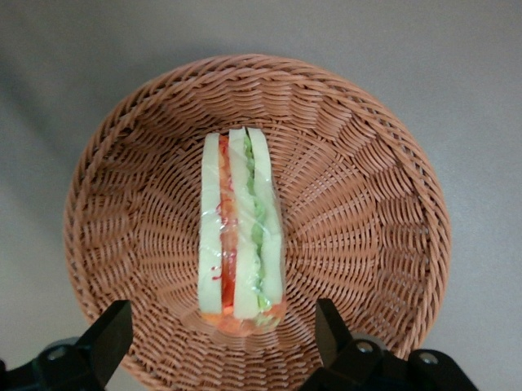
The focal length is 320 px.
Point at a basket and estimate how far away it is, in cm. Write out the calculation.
Position in the image: (364, 215)
Edges: (64, 230), (447, 214)
Size in the image = √((447 - 64)² + (230 - 214)²) = 383 px
True size ≈ 28.4 cm
Depth = focal length × true size / size in the image = 320 × 28.4 / 383 = 23.7 cm
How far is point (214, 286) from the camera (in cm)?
17.6
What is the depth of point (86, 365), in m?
0.100
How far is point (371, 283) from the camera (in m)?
0.272
